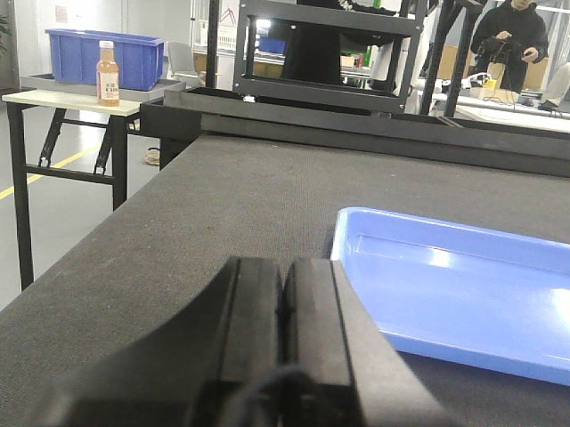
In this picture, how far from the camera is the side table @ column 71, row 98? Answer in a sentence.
Its depth is about 138.9 centimeters.
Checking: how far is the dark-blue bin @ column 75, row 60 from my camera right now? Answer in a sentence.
That's 142.6 centimeters.
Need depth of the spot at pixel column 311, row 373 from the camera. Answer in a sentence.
Its depth is about 7.4 centimeters.
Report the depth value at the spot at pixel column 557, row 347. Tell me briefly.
Roughly 38.4 centimeters from the viewpoint.
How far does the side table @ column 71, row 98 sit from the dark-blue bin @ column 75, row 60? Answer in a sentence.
It's about 13.3 centimeters.
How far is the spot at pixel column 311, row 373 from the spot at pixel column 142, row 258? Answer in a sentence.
The distance is about 40.0 centimeters.
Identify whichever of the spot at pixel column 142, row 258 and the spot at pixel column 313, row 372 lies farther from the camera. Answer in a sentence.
The spot at pixel column 142, row 258 is more distant.
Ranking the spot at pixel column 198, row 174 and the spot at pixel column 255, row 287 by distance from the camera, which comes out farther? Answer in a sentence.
The more distant is the spot at pixel column 198, row 174.
